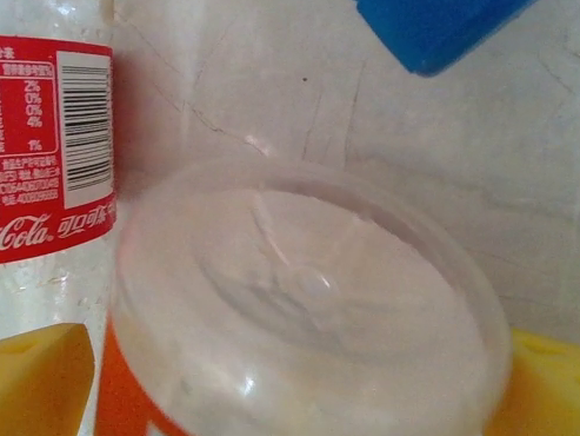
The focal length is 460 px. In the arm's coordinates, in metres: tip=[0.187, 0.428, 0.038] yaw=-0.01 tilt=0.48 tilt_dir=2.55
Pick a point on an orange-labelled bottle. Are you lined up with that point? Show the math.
Orange-labelled bottle: at (301, 291)
Going straight down, the gripper lands at: (287, 339)
Error right in the image ≈ 0.001 m
Error up in the image ≈ 0.008 m
Image right, in the arm's axes = (cos(yaw), sin(yaw)) = (cos(-0.01), sin(-0.01)) = (1.000, -0.010)
Image up, in the arm's axes = (-sin(yaw), cos(yaw)) = (0.010, 1.000)
Move = error right × image right + error up × image up = 0.001 × (1.000, -0.010) + 0.008 × (0.010, 1.000) = (0.001, 0.008) m
Goal = tip + move = (0.187, 0.428) + (0.001, 0.008) = (0.188, 0.436) m
Distance to move = √(0.001² + 0.008²) = 0.008 m
Lined up (within 0.02 m)? 0.008 < 0.02, so yes
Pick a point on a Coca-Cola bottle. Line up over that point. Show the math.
Coca-Cola bottle: at (7, 126)
Going straight down, the gripper lands at: (287, 339)
Error right in the image ≈ -0.050 m
Error up in the image ≈ 0.044 m
Image right, in the arm's axes = (cos(yaw), sin(yaw)) = (cos(-0.01), sin(-0.01)) = (1.000, -0.010)
Image up, in the arm's axes = (-sin(yaw), cos(yaw)) = (0.010, 1.000)
Move = error right × image right + error up × image up = -0.050 × (1.000, -0.010) + 0.044 × (0.010, 1.000) = (-0.050, 0.044) m
Goal = tip + move = (0.187, 0.428) + (-0.050, 0.044) = (0.137, 0.472) m
Distance to move = √((-0.050)² + 0.044²) = 0.067 m
Already lined up (within 0.02 m)? 0.067 ≥ 0.02, so no
